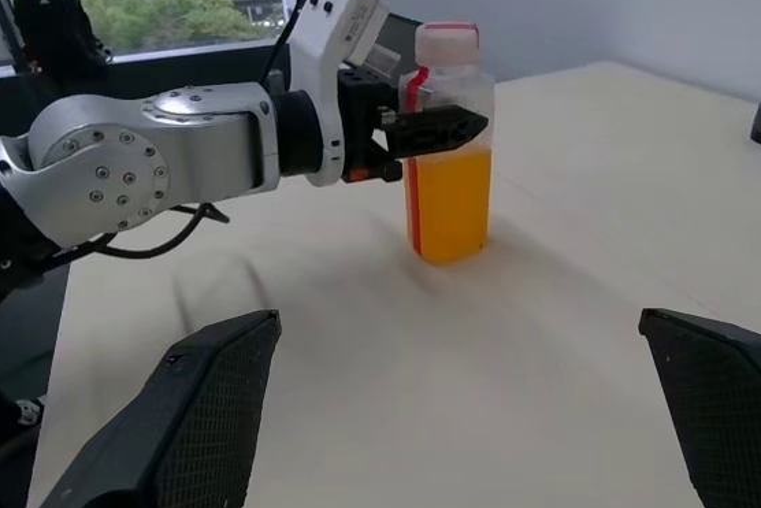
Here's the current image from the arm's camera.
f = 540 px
Would a finger opening of 0.02 m be wide enough for the cap located at column 445, row 43? (yes/no)
No
Ignoring left and right, is the cap located at column 445, row 43 up or down from the bottle in the picture?
Up
